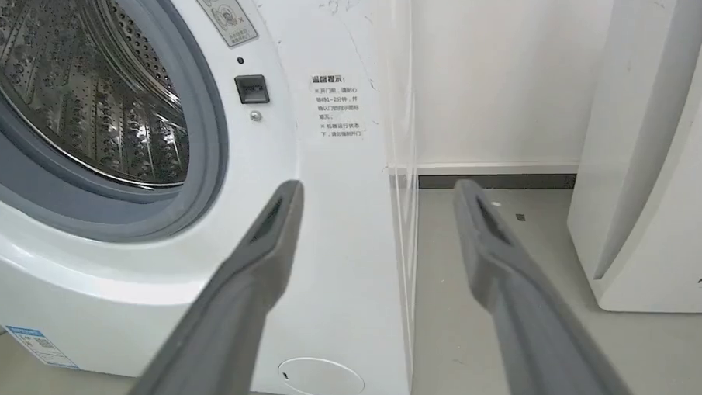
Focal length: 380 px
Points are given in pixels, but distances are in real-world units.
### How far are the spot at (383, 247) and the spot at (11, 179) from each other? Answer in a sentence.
The distance from the spot at (383, 247) to the spot at (11, 179) is 420 millimetres.

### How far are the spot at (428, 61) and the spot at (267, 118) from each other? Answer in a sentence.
The distance from the spot at (428, 61) to the spot at (267, 118) is 536 millimetres.

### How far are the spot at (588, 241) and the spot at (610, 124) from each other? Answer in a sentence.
The distance from the spot at (588, 241) to the spot at (610, 124) is 215 millimetres.

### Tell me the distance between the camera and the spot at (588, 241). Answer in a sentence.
From the lens, the spot at (588, 241) is about 637 millimetres away.

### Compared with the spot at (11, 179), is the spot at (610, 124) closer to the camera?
no

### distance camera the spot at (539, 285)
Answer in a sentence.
Looking through the camera, the spot at (539, 285) is about 77 millimetres away.

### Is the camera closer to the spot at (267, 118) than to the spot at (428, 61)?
yes

